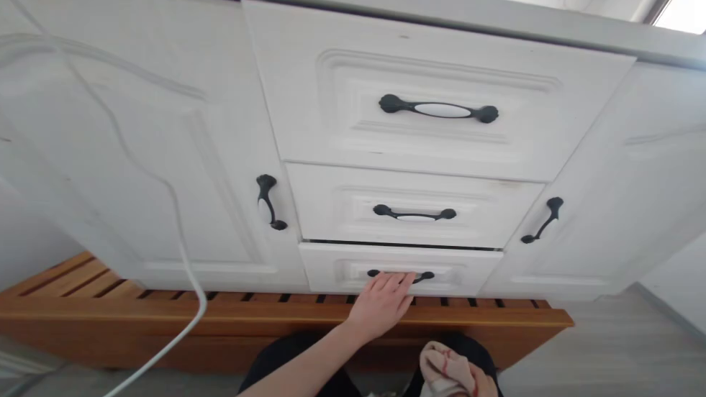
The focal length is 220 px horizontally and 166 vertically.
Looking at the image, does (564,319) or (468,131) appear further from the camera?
(564,319)

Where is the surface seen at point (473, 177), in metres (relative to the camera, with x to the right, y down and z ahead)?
(0.177, -0.043, 0.301)

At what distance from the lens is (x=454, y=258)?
0.419m

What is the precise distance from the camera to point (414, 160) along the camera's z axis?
0.299 m

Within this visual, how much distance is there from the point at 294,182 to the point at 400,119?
20.2 centimetres

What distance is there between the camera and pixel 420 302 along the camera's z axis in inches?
22.88

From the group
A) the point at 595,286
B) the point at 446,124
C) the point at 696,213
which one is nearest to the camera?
the point at 446,124

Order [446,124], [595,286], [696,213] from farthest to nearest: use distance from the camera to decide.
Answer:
[595,286] > [696,213] > [446,124]

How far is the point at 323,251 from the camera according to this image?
0.473 meters

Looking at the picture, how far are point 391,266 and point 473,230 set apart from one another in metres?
0.198

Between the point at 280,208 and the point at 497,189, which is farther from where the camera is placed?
the point at 280,208

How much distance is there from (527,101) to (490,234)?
0.297 m

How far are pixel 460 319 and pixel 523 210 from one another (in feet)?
1.456

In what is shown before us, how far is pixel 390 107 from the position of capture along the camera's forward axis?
249 mm

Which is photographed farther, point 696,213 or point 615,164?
point 696,213

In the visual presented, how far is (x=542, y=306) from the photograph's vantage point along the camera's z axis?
51.0 cm

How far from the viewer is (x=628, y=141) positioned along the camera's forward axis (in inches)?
8.85

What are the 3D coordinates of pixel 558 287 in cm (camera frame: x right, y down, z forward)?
(54.3, 32.1, 47.2)

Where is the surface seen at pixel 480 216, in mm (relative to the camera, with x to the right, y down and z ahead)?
(221, 43, 350)

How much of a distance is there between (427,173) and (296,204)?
224mm

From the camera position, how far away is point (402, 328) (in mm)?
572

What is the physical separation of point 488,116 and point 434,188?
0.487 ft

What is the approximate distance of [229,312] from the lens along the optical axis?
1.981 ft
